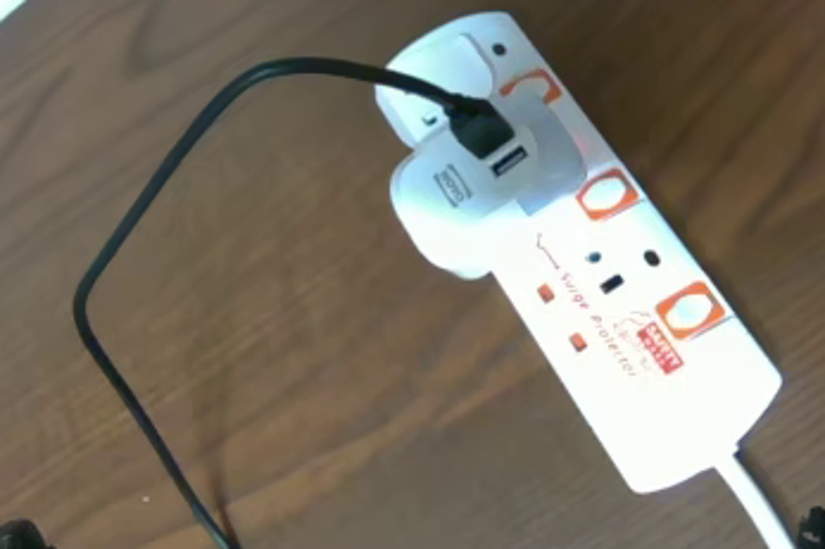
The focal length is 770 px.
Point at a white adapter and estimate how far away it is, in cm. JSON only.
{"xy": [533, 215], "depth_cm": 27.2}
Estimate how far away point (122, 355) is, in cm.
38.3
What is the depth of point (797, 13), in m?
0.302
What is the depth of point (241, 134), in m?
0.383
